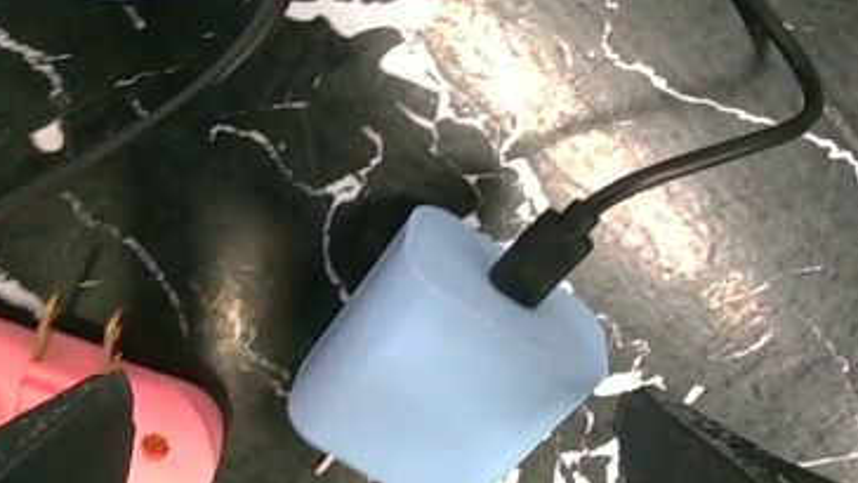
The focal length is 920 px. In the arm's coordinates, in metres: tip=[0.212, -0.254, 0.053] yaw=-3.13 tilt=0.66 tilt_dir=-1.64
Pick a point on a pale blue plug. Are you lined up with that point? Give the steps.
Pale blue plug: pixel (437, 380)
Where the gripper would land if lowered straight down: (376, 394)
Error right in the image ≈ 0.010 m
Error up in the image ≈ 0.003 m
Image right, in the arm's axes = (cos(yaw), sin(yaw)) = (cos(-3.13), sin(-3.13)) = (-1.000, -0.012)
Image up, in the arm's axes = (-sin(yaw), cos(yaw)) = (0.012, -1.000)
Move = error right × image right + error up × image up = 0.010 × (-1.000, -0.012) + 0.003 × (0.012, -1.000) = (-0.010, -0.003) m
Goal = tip + move = (0.212, -0.254) + (-0.010, -0.003) = (0.202, -0.257) m
Length of the move = √((-0.010)² + (-0.003)²) = 0.010 m
Lined up (within 0.02 m)? 0.010 < 0.02, so yes
